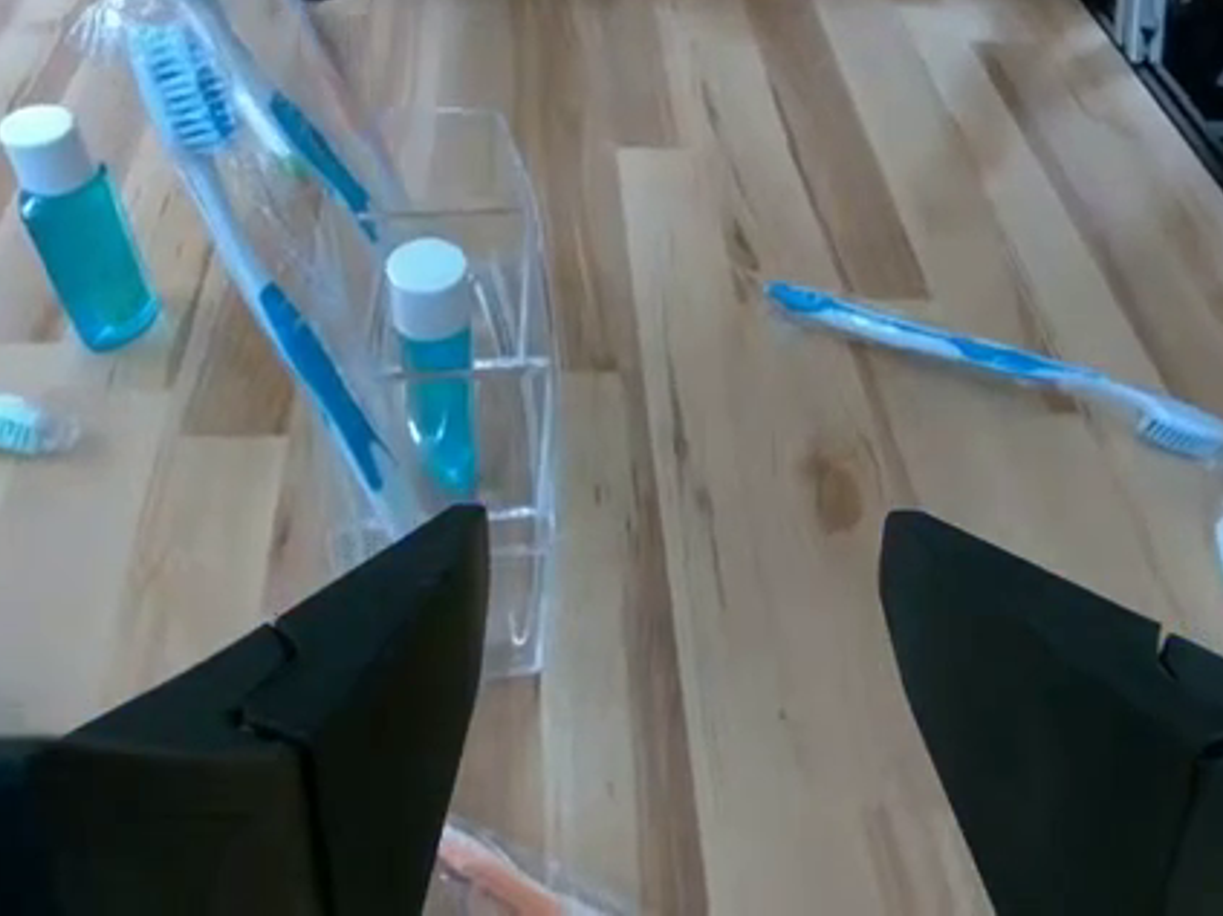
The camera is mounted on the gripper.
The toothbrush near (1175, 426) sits 14.2 inches from the camera.
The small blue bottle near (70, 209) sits 12.2 inches from the camera.
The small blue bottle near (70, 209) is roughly 1.2 inches across.
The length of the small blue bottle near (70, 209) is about 3.6 inches.
